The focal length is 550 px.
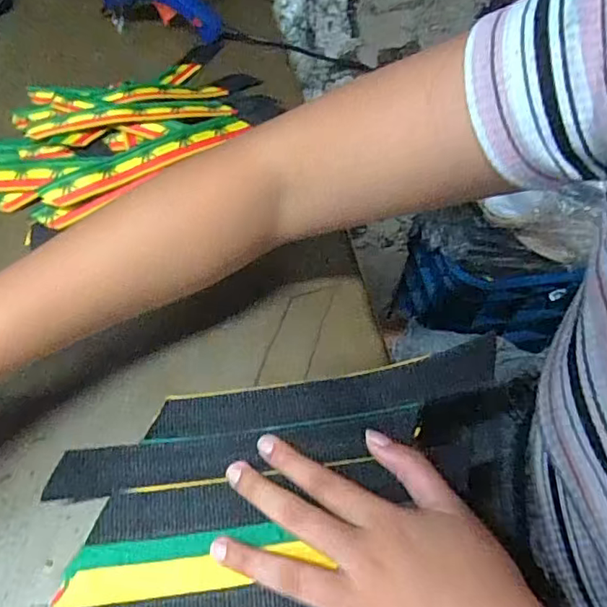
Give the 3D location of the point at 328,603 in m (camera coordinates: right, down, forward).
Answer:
(0.010, 0.142, 0.284)

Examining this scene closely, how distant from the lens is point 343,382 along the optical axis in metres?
0.360

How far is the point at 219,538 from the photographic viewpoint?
0.307 meters

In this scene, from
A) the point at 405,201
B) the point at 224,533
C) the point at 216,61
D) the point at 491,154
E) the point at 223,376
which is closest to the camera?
the point at 491,154

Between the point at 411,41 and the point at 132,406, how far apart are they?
1.541ft

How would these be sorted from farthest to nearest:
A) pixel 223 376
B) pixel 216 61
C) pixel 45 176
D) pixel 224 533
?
pixel 216 61 → pixel 45 176 → pixel 223 376 → pixel 224 533

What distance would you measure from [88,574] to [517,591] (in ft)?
0.692

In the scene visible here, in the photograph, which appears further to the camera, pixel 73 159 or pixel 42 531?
pixel 73 159

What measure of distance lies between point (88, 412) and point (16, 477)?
0.053m

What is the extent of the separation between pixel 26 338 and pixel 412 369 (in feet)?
0.745

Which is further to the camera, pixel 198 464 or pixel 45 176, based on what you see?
pixel 45 176

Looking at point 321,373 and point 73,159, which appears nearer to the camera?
point 321,373

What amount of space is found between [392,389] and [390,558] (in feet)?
0.324

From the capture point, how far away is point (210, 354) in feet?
1.207

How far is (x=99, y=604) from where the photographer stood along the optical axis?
0.291m

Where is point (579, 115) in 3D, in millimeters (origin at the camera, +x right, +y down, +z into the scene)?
(108, -75, 219)

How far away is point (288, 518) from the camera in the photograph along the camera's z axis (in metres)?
0.296

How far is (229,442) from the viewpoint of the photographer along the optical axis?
0.337 metres

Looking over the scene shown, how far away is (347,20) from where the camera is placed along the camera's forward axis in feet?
1.744

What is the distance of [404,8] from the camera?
20.72 inches

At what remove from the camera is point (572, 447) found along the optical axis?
27.3cm

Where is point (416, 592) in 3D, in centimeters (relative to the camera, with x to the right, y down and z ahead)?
(5.1, 13.2, 27.8)

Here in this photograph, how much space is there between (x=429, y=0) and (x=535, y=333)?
0.714 m
